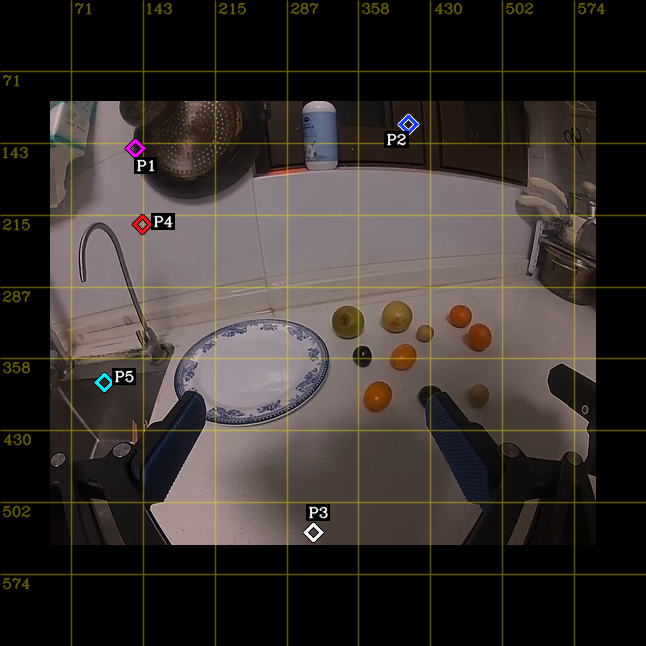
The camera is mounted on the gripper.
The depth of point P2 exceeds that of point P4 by 5.8 centimetres.
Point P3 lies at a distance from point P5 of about 43.0 centimetres.
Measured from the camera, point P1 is 27.5 centimetres away.
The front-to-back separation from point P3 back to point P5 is 18.1 centimetres.
